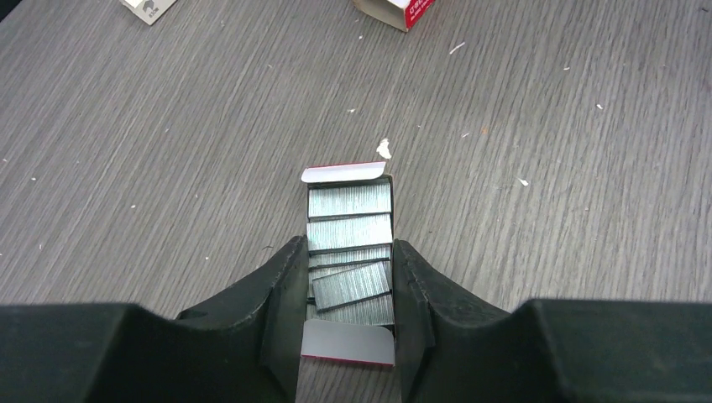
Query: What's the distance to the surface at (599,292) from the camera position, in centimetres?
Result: roughly 13.7 cm
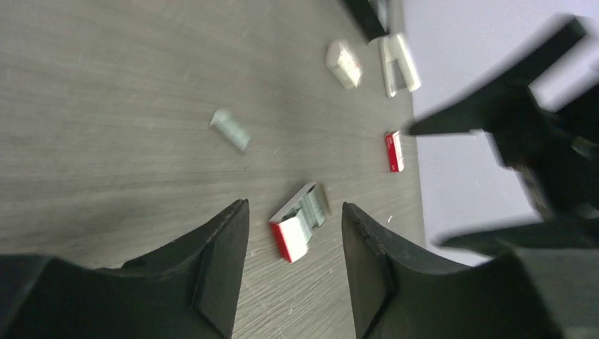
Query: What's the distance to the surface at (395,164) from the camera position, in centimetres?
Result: roughly 52.5 cm
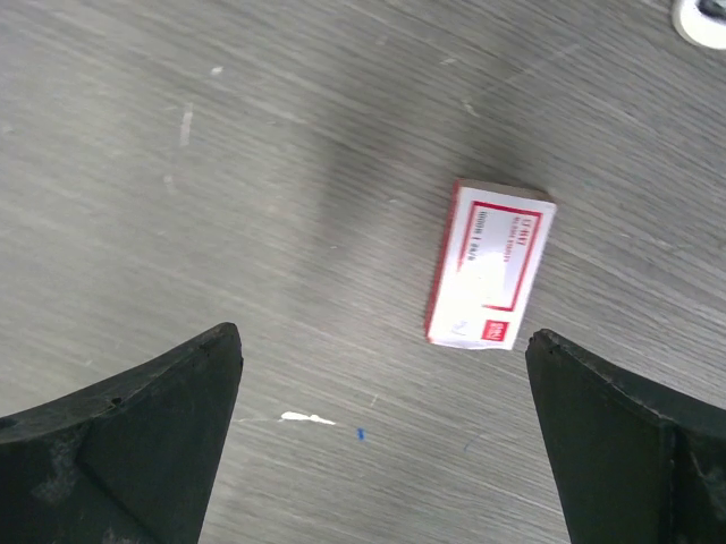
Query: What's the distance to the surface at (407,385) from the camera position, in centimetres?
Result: roughly 23.6 cm
